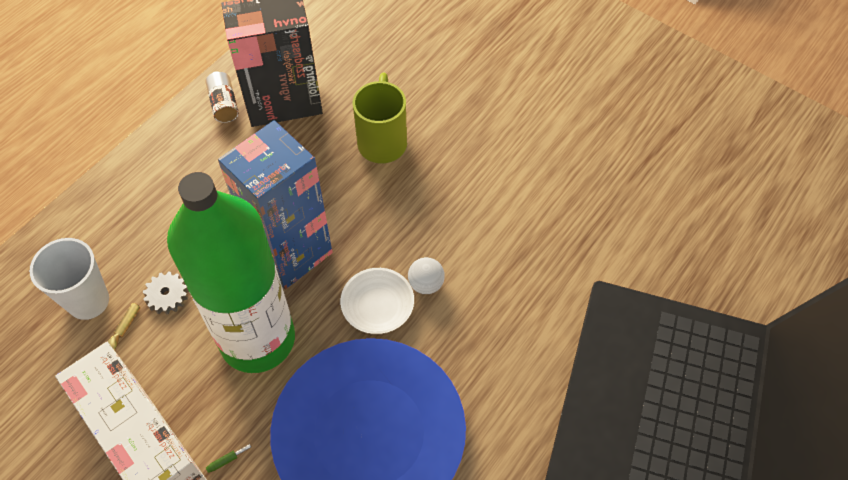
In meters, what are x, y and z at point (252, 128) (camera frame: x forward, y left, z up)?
(1.169, 0.227, 0.147)

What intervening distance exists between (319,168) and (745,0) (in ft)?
5.09

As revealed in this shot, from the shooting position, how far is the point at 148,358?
1005 millimetres

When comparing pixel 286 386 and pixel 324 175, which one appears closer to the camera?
pixel 286 386

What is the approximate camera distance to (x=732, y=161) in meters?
1.14

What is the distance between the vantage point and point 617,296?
102.9 centimetres

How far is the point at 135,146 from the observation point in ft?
3.79

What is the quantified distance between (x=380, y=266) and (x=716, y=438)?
0.42 m

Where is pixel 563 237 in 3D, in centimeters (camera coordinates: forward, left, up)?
(108.4, -17.1, 0.3)

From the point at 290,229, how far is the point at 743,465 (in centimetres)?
54.2

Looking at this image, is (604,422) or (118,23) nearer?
(604,422)

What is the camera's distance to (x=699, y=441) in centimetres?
94.1

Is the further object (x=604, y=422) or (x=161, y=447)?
(x=604, y=422)

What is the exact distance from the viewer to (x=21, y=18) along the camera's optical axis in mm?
2225

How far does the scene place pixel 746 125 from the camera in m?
1.17

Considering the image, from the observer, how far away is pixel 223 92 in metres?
1.16

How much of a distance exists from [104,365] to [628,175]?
0.66 m
